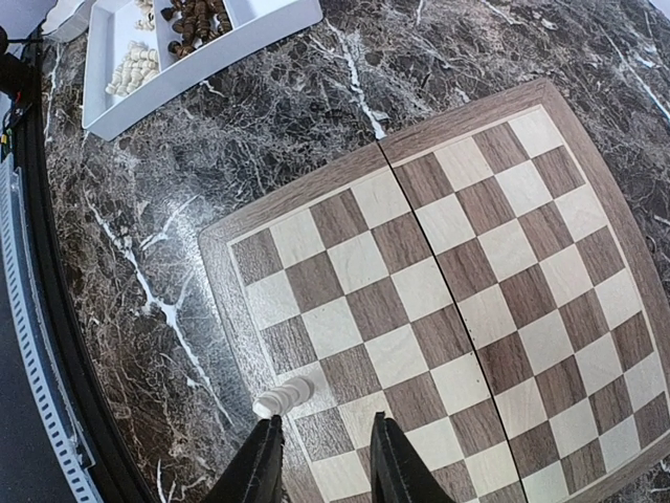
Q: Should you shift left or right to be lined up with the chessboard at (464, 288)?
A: right
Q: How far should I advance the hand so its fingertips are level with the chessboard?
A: 109 millimeters
